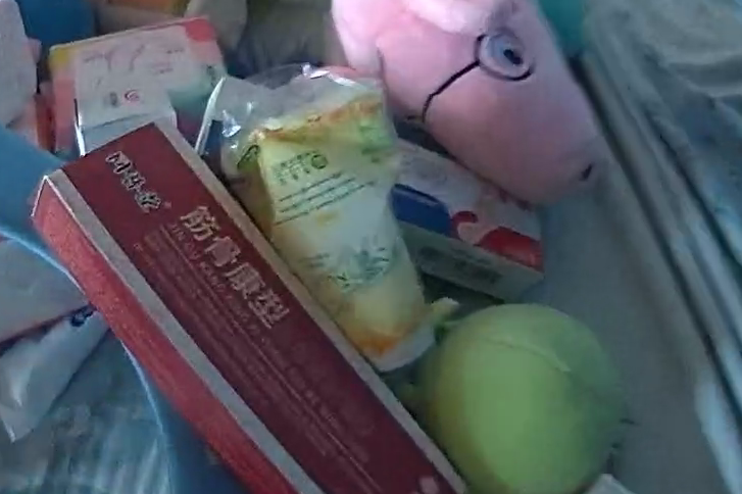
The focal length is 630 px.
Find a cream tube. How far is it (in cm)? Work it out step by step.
Position in the image: (347, 236)
Endpoints: (277, 251), (402, 160)
Span in the image = √((402 - 277)² + (251 - 160)²) = 155 px
True span ≈ 4.1 cm
Distance = focal length · true span / span in the image = 630 · 4.1 / 155 = 16.7 cm
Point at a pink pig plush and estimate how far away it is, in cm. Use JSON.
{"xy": [468, 62], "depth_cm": 20.0}
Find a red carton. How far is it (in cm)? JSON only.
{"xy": [244, 336], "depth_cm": 15.8}
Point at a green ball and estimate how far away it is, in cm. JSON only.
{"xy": [521, 388], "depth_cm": 17.5}
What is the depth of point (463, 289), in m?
0.227
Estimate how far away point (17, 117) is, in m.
0.224
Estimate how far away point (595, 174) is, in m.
0.228
